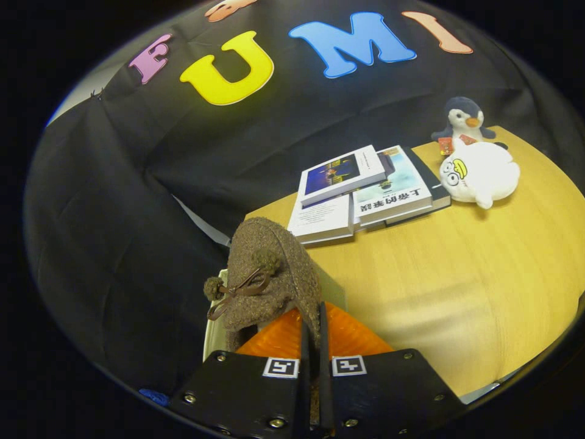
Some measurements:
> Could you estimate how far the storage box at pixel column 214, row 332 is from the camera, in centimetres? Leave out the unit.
26.8
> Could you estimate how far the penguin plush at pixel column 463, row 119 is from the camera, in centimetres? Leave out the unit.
26.5
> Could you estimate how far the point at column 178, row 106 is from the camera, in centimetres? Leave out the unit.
56.3
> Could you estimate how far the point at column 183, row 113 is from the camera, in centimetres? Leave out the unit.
59.2
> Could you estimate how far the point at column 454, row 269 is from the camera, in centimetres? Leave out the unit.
26.0
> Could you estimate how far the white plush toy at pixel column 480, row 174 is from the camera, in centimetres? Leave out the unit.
24.9
